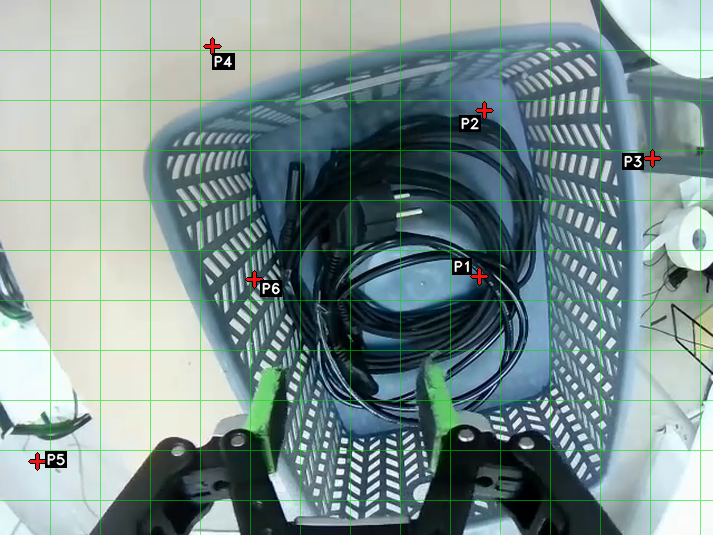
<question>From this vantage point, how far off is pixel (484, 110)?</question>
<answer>The depth is 25.9 cm.</answer>
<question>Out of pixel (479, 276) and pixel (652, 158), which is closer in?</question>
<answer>Pixel (479, 276).</answer>
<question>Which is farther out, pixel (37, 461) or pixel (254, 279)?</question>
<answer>The farther one is pixel (37, 461).</answer>
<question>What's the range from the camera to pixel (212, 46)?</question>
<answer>Somewhere near 25.0 cm.</answer>
